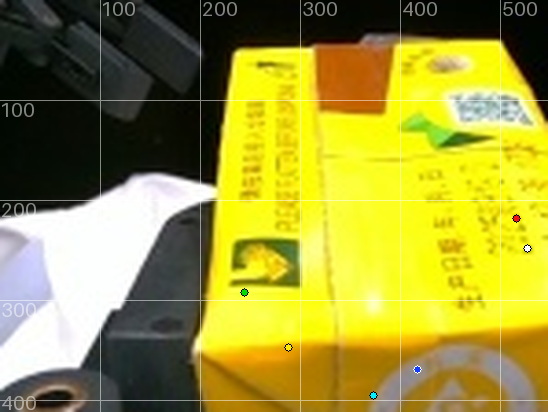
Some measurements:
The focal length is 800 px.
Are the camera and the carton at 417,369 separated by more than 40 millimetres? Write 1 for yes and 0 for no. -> 1
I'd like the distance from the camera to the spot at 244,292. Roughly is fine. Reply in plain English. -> The spot at 244,292 sits about 69 millimetres away.
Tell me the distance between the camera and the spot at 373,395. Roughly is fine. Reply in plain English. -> Close to 67 millimetres.
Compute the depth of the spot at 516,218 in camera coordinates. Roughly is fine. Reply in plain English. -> It's 77 millimetres away.
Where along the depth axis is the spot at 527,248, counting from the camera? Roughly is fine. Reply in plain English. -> Depth: 73 millimetres.
